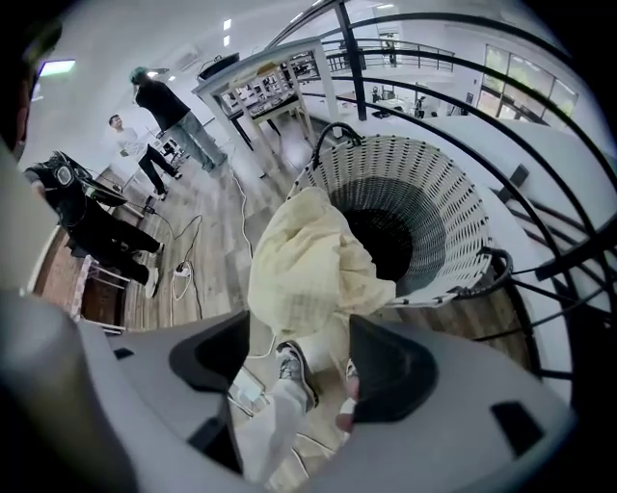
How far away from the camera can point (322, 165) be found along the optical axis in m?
0.295

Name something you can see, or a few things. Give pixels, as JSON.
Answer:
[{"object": "white wicker basket", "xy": [453, 207]}, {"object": "pale yellow cloth", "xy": [308, 271]}]

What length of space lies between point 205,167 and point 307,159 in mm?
1381

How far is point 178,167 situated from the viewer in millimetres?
2699

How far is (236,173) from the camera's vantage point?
4.119 feet

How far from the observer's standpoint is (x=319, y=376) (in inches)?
17.60

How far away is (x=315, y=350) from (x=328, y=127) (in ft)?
2.286

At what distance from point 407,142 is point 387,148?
5.4 centimetres

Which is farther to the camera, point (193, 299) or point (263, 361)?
point (193, 299)

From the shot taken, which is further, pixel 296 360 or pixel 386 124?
pixel 386 124

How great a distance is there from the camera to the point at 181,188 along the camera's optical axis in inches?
70.81

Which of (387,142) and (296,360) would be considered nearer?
(387,142)

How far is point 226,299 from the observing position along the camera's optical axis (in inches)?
28.23

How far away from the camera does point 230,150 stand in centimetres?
165.0

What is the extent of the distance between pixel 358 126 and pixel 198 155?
5.725 ft

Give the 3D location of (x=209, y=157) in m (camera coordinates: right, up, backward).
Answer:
(-1.124, 1.096, -1.473)

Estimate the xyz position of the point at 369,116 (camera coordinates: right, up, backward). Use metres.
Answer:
(0.530, 0.989, -0.839)

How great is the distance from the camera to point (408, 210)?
40.6 cm
